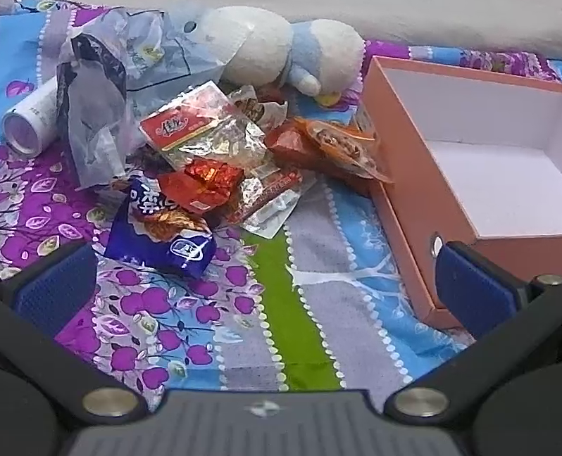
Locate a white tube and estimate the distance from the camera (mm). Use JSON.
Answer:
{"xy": [33, 122], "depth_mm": 496}

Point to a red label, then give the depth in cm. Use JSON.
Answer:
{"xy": [192, 126], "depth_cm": 56.3}

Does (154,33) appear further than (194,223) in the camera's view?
Yes

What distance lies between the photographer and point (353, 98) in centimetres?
73.6

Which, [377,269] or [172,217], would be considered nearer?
[172,217]

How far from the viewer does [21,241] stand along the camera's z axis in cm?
43.0

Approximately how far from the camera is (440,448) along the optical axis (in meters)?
0.06

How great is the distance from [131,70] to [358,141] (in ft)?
0.90

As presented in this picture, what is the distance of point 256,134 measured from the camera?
574 mm

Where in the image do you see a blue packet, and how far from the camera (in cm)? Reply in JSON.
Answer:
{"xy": [163, 238], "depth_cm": 46.2}

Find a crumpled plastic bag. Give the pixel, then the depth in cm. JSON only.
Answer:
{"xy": [100, 83], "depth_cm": 45.4}

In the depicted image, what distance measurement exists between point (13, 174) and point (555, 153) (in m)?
0.73

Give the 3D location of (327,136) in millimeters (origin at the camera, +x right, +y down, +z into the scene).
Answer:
(46, -90, 516)

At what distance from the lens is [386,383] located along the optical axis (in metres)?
0.42

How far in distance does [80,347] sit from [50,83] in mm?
317

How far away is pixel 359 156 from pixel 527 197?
0.28 metres

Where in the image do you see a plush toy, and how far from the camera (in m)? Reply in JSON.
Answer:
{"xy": [276, 48], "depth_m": 0.641}

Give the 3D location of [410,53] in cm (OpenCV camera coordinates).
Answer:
(20.6, -26.9, 78.2)

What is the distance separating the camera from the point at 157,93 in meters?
0.61

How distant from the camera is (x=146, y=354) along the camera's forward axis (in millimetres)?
391

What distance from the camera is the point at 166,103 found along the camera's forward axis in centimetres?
61.5

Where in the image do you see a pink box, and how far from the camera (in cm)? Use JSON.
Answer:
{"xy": [417, 217], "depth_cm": 48.6}
